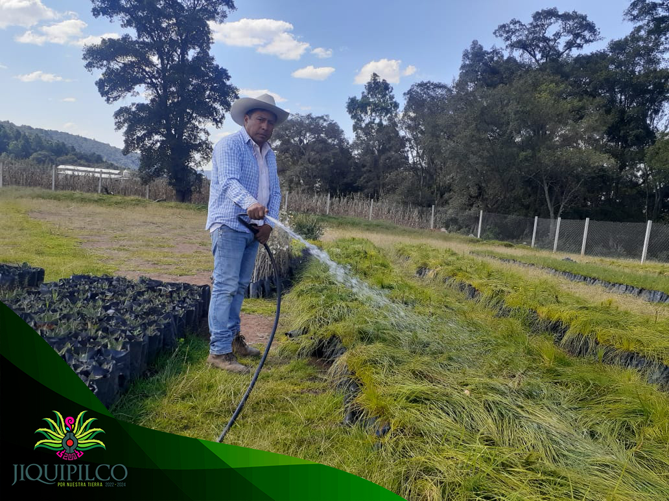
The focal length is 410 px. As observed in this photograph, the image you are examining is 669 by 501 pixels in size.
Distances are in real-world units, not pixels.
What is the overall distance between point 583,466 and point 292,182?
27.8 meters

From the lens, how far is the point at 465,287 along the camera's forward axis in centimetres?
549

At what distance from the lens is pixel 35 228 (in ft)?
27.1

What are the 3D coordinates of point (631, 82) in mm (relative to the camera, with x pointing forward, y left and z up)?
(21047, -15358, 8692)

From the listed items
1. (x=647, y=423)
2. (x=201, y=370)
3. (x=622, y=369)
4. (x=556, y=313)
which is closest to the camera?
(x=647, y=423)

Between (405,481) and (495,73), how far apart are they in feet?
87.4

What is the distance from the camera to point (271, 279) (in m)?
4.72

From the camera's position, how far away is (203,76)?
21.2 metres

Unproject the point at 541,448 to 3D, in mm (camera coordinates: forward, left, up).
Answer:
(1517, -771, -737)

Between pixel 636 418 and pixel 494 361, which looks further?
pixel 494 361

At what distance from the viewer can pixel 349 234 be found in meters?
13.1

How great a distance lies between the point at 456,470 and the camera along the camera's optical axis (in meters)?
1.38

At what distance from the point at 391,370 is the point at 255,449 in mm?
851

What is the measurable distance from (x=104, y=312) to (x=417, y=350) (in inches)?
78.2

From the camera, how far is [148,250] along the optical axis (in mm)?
7105

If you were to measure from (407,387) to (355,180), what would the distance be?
28.2 meters

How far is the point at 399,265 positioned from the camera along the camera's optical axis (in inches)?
323

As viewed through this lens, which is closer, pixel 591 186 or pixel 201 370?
pixel 201 370

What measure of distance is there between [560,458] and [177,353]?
83.6 inches

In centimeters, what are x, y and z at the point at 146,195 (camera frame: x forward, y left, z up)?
(2209, 1018, 297)

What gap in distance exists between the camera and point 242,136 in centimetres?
248

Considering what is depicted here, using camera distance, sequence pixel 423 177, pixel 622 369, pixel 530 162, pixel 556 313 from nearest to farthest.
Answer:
1. pixel 622 369
2. pixel 556 313
3. pixel 530 162
4. pixel 423 177
